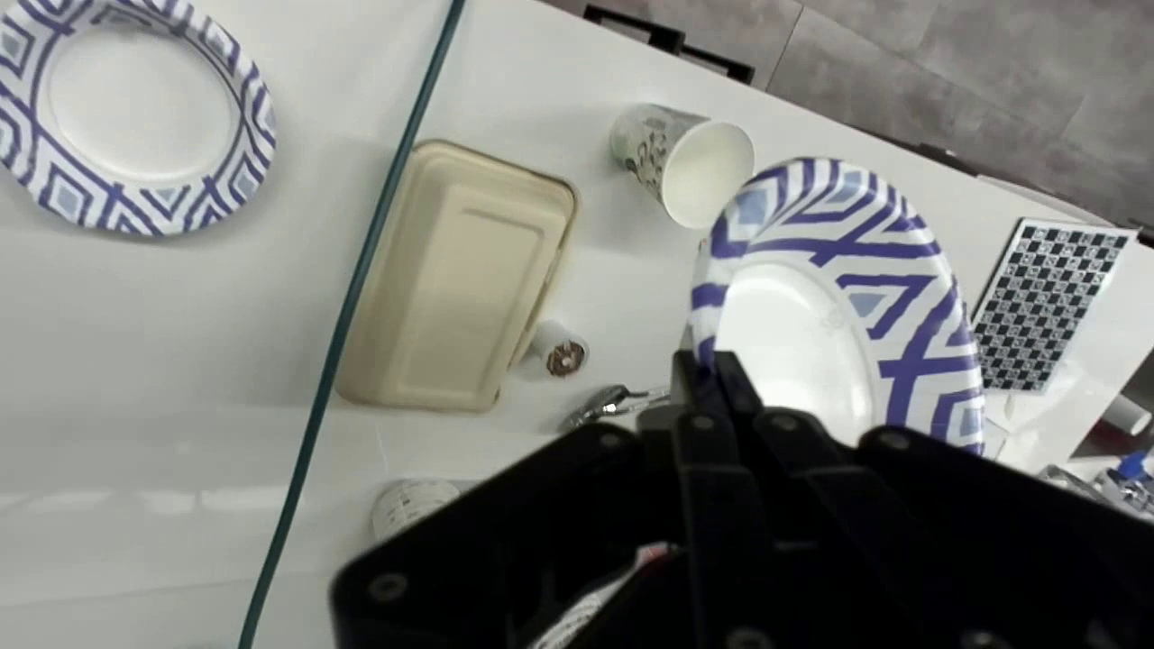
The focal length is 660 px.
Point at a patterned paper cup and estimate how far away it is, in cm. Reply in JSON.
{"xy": [676, 162], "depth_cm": 50.1}
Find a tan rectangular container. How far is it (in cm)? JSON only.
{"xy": [464, 284], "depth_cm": 51.8}
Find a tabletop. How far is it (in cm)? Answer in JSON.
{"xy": [226, 316], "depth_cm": 52.3}
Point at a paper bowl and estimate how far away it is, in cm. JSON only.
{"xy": [847, 307], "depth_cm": 23.5}
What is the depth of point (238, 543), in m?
0.648
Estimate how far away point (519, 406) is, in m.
0.711
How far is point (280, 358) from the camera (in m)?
0.562
